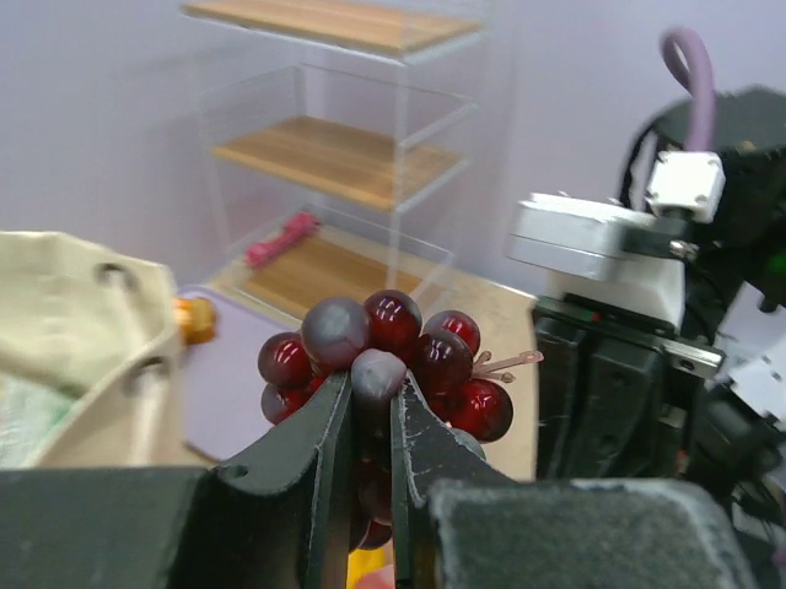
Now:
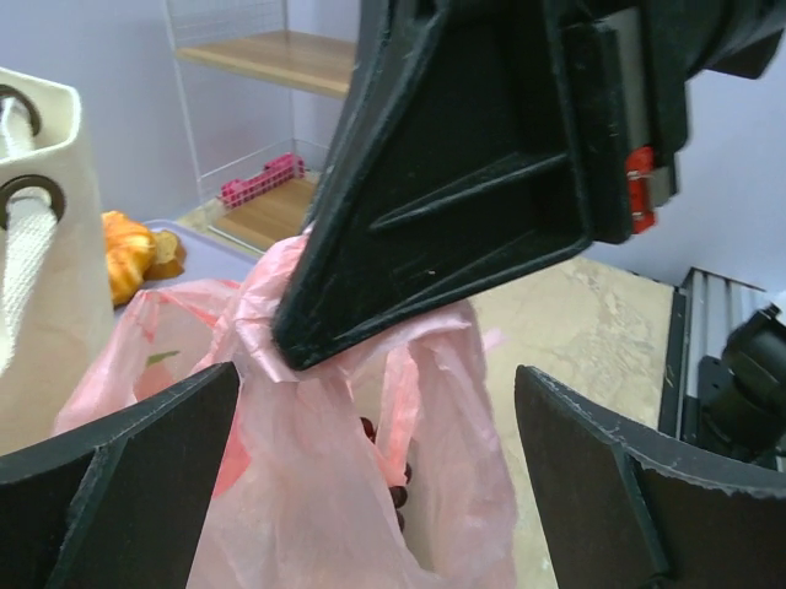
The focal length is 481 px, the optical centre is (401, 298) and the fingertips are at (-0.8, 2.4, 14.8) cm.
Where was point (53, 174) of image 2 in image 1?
[162, 353]
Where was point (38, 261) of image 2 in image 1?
[157, 414]
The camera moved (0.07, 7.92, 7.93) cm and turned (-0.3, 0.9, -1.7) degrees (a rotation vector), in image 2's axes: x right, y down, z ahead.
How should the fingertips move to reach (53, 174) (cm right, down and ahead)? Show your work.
Same point in image 1: (162, 353)
Lens distortion: small
Corrected for the turn = (162, 353) rotated by (0.3, -0.9, 1.7) degrees = (151, 344)
Shift in y = 344 - 174 = 170 px
Pixels from centre = 344 - 298 = 46 px
Depth = (focal length * move down - pixels from centre * move ahead) / shift = (481 * 7.92 - 46 * 7.93) / 170 = (3809.52 - 364.78) / 170 = 3444.74 / 170 = 20.3 cm
Right of the camera: about -14.9 cm
Down from the camera: about -5.3 cm
Offset = (right, down, depth) - fingertips = (-14.9, -5.3, 20.3) - (-0.8, 2.4, 14.8) = (-14.1, -7.7, 5.5) cm
Would closing now pinch that exact spot? no
